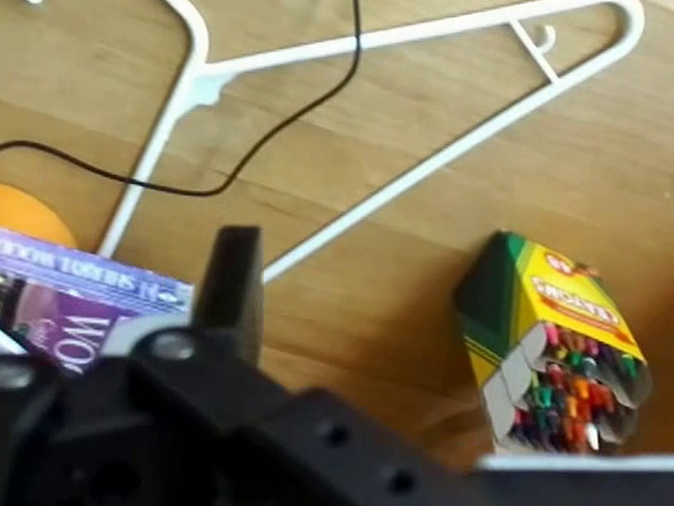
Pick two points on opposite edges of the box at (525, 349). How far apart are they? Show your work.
Real size ≈ 9.1 cm
Edges: (472, 365), (624, 322)
Size in the image = √((624 - 472)² + (365 - 322)²) = 158 px
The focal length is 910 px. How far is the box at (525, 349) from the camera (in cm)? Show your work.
Depth = focal length × real size / size in the image = 910 × 9.1 / 158 = 52.4 cm
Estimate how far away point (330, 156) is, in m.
0.511
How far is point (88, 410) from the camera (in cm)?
11.1
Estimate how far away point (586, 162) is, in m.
0.530
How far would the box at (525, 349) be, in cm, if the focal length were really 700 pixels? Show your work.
Depth = focal length × real size / size in the image = 700 × 9.1 / 158 = 40.3 cm
